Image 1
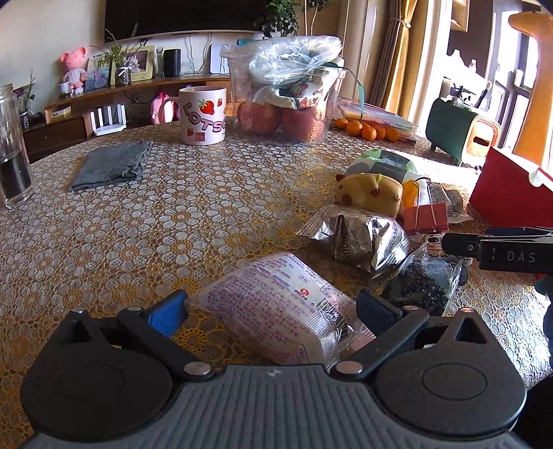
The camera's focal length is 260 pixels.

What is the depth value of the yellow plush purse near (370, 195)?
25.5 cm
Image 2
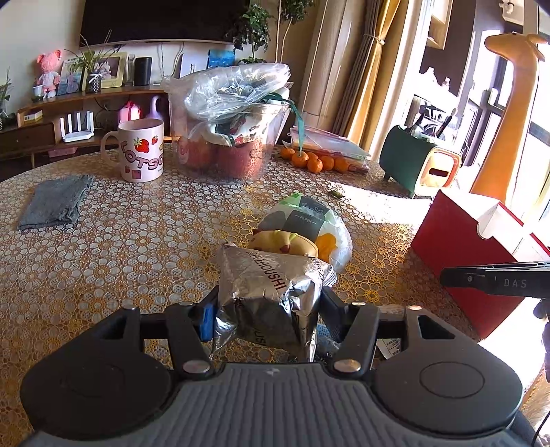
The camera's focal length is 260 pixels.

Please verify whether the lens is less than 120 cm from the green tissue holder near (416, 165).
yes
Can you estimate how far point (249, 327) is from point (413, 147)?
57.0 cm
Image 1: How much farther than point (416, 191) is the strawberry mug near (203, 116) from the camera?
11.3 cm
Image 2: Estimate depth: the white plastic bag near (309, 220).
30.6 cm
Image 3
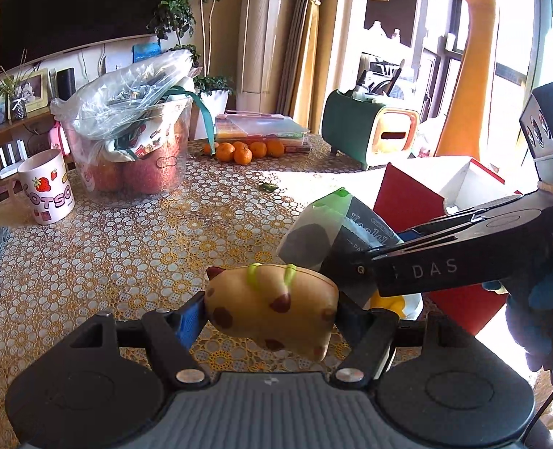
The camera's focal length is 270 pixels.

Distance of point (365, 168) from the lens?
54.7 cm
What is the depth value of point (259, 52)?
147.5 cm
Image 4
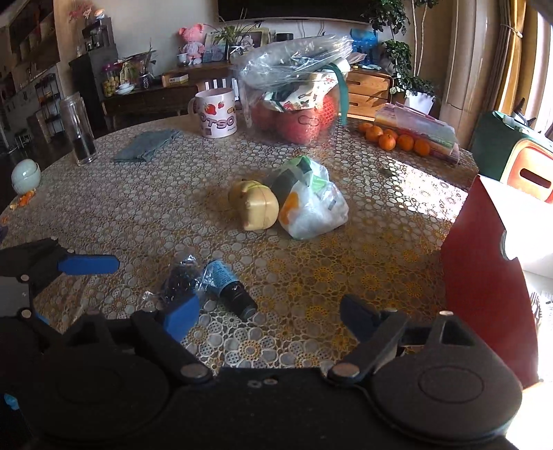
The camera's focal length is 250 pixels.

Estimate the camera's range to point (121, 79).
181.8 cm
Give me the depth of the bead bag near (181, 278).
22.1 cm
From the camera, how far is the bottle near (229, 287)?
22.0 cm
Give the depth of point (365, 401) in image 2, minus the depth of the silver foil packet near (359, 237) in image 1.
-15.5 cm
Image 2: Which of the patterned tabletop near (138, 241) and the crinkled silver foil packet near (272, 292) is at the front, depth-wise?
the crinkled silver foil packet
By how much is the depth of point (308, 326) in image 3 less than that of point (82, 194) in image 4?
27.7 cm
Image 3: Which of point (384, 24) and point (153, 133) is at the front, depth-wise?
point (153, 133)
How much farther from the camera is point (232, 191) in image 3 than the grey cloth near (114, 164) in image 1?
10.5 cm
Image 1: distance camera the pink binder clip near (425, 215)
24.6 cm
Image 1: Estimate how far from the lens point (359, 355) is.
6.5 cm
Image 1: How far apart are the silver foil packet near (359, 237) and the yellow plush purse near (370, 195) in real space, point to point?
7.6 cm
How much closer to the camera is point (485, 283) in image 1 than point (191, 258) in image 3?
9.0 cm
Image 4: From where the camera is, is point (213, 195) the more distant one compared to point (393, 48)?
no
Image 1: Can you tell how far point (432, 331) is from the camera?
7.7 cm
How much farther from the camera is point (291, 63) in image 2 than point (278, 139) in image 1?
117.1 cm
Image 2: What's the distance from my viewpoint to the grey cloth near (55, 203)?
29.1 cm
